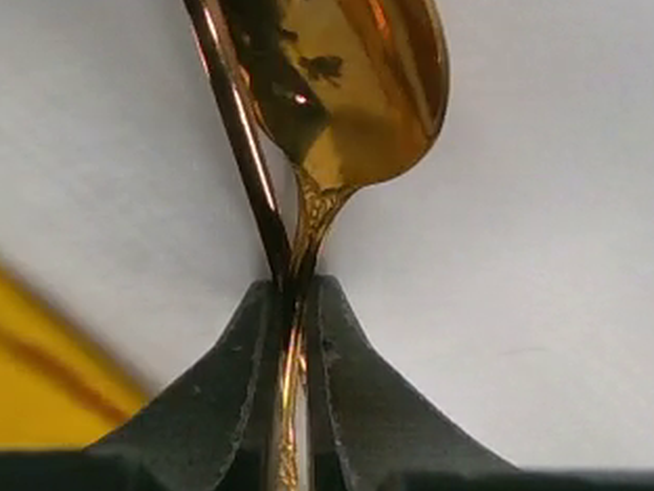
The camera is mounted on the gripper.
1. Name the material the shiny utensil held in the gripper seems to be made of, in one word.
Metal
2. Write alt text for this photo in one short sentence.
A gripper holds a shiny gold spoon and a thin coppery rod above a white surface.
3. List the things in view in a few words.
Gold spoon, thin coppery rod, dark gripper fingers, yellow object, white surface
4. what is distance of the spoon at pixel (334, 28) to the camera
Use cm.
11.2
5. need distance the spoon at pixel (334, 28) to point (531, 158)
Use cm.
4.5
